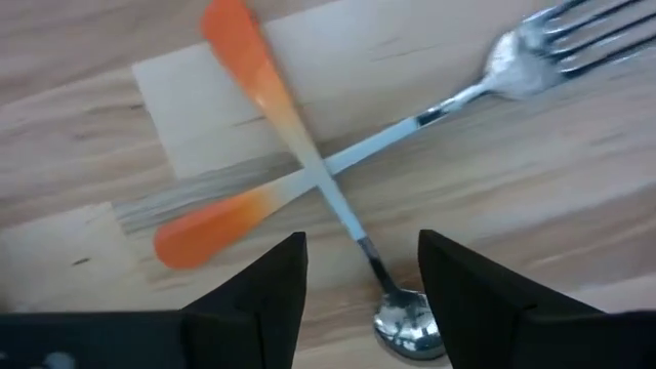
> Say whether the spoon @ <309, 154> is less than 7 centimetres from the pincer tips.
yep
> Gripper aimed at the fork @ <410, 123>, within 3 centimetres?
nope
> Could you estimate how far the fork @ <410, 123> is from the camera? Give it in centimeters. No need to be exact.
approx. 12 centimetres
